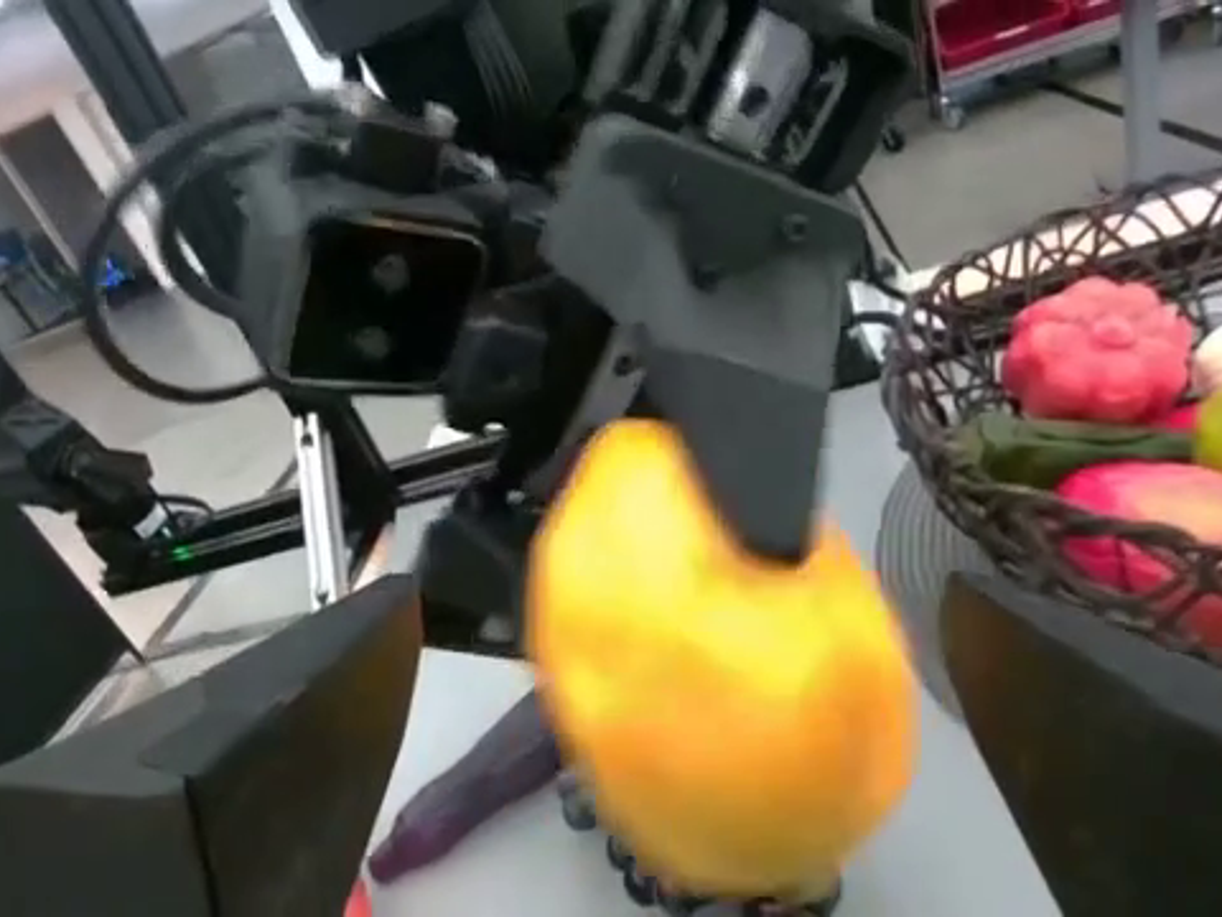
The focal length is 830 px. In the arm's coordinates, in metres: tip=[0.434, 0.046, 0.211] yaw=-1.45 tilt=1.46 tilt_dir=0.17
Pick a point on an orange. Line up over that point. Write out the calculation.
Orange: at (724, 666)
Where the gripper would land: (697, 646)
Offset right in the picture ~ 0.003 m
Offset up in the picture ~ -0.001 m
Picture right, in the arm's axes = (cos(yaw), sin(yaw)) = (cos(-1.45), sin(-1.45)) = (0.121, -0.993)
Picture up, in the arm's axes = (-sin(yaw), cos(yaw)) = (0.993, 0.121)
Move = offset right * picture right + offset up * picture up = 0.003 * (0.121, -0.993) + (-0.001) * (0.993, 0.121) = (-0.001, -0.003) m
Target = tip + move = (0.434, 0.046) + (-0.001, -0.003) = (0.433, 0.043) m
Length of the move = sqrt((-0.001)**2 + (-0.003)**2) = 0.003 m
Already lined up (within 0.02 m)? 0.003 < 0.02, so yes
